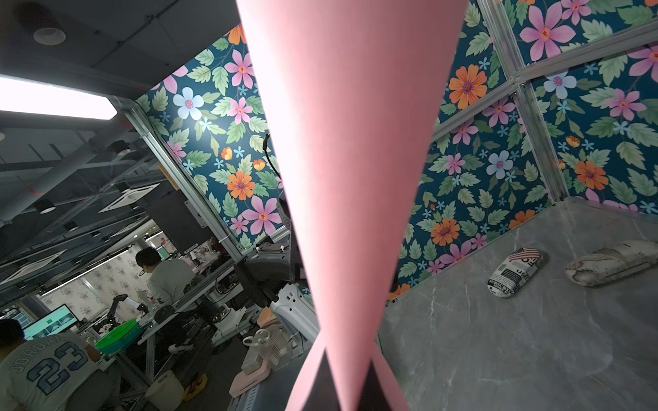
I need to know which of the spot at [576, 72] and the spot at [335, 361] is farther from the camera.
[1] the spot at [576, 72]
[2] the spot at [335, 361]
1
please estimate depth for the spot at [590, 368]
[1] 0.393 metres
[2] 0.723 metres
1
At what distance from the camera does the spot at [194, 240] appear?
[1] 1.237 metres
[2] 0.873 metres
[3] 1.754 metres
2
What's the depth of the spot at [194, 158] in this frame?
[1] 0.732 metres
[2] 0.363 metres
1
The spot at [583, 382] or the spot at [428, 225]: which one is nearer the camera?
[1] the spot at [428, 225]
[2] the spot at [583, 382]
2
